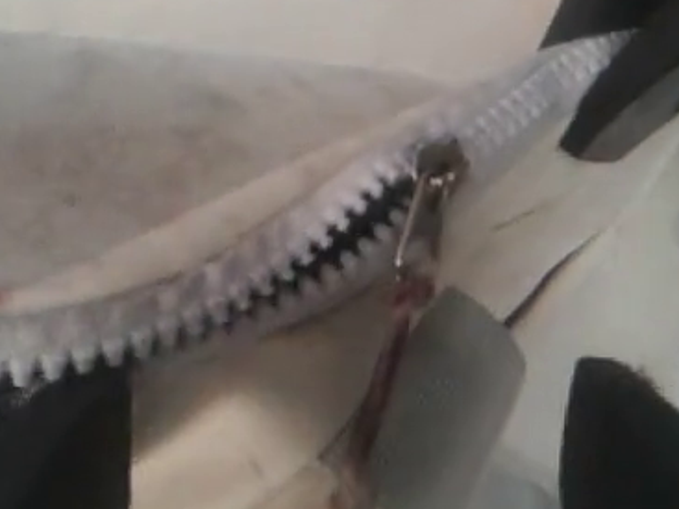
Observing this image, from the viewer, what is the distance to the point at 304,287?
128 millimetres

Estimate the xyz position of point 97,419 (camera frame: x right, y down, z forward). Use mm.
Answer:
(-26, 18, 102)

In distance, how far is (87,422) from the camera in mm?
99

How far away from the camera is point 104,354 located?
11.1cm

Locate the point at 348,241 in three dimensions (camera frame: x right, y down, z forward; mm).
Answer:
(1, -2, 131)

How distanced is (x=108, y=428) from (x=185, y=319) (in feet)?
0.060

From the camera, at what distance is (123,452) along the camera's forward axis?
113 millimetres

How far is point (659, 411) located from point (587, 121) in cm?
7.4

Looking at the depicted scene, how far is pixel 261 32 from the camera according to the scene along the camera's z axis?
26.5 centimetres

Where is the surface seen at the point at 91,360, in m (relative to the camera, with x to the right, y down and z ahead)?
(-0.029, 0.012, 0.110)

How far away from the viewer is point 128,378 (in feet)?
0.371

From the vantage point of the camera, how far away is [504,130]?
146mm

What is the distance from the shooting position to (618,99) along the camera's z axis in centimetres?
15.9

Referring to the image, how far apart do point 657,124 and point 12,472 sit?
0.138 metres

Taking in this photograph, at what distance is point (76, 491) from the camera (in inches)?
3.82
